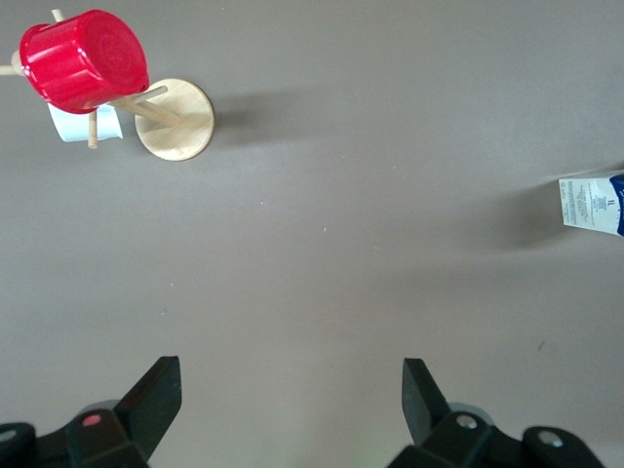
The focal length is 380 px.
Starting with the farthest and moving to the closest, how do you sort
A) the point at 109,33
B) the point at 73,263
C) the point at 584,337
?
the point at 73,263 → the point at 584,337 → the point at 109,33

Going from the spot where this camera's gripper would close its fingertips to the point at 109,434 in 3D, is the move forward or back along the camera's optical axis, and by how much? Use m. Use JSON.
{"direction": "back", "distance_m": 0.066}

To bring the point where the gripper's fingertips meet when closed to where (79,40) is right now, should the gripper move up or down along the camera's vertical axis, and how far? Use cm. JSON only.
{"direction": "up", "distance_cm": 21.3}

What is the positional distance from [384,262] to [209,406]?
39.7 centimetres

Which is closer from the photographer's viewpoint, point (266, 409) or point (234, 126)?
point (234, 126)

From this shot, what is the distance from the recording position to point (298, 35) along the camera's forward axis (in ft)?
1.839

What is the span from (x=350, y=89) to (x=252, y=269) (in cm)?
32.1

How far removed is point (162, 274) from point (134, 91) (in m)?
0.369

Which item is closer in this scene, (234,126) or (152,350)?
(234,126)

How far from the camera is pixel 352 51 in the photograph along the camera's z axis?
1.834 ft

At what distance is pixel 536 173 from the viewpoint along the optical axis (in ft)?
1.862

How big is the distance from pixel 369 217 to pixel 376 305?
0.472 ft

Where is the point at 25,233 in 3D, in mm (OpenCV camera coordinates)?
(-492, -8, 637)

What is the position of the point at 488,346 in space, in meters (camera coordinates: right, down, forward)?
(0.283, 0.177, 0.612)

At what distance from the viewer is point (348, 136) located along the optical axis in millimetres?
578

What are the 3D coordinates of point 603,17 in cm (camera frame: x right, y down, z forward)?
(40.6, -31.1, 53.0)

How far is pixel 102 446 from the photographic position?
9.1 centimetres

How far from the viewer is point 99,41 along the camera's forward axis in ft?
0.979

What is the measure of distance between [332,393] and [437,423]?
57.1 cm

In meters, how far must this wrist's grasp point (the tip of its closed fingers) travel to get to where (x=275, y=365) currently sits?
0.505

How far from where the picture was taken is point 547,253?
58.4 centimetres

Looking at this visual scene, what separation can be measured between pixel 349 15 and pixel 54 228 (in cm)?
58.8

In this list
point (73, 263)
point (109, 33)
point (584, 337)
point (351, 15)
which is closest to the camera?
point (109, 33)

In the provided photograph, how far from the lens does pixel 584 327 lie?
59.7 centimetres

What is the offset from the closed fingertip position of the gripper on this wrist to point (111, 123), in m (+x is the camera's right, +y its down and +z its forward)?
(-0.238, -0.203, 0.294)

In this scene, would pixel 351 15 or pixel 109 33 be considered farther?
pixel 351 15

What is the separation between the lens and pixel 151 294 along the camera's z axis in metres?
0.638
